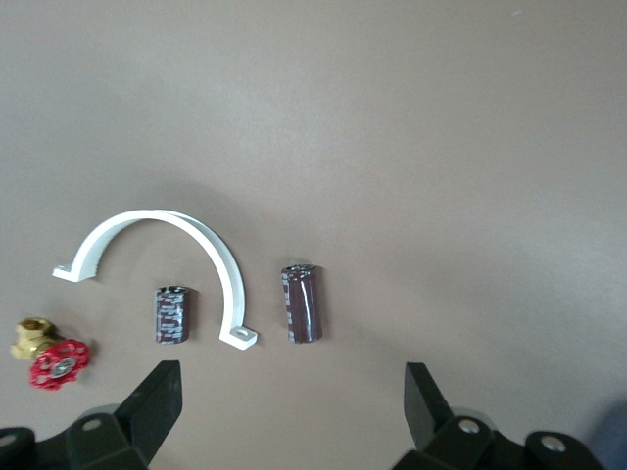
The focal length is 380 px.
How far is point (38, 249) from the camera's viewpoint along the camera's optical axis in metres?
0.380

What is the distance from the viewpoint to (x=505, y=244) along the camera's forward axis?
302 mm

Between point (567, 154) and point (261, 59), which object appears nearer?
point (567, 154)

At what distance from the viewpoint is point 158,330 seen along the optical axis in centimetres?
33.4

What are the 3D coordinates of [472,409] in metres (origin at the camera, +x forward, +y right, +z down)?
(0.321, 0.133, 0.145)

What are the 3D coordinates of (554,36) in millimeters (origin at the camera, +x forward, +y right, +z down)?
(280, 177, -151)

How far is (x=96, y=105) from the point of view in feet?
1.154

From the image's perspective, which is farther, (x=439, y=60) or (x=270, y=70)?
(x=270, y=70)

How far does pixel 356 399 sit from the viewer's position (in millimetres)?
338

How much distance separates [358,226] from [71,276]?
267 mm

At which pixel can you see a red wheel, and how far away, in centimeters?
(55, 354), 34.5 centimeters

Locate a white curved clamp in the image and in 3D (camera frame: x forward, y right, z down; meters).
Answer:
(214, 246), at (0.322, -0.087, 0.006)

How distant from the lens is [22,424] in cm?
40.8

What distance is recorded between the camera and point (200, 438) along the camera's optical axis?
0.370 metres

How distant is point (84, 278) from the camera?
35.8cm

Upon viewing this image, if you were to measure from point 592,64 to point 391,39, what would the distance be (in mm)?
148

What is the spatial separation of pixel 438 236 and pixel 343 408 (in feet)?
0.575

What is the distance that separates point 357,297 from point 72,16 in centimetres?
36.3

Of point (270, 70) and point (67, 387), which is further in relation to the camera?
point (67, 387)
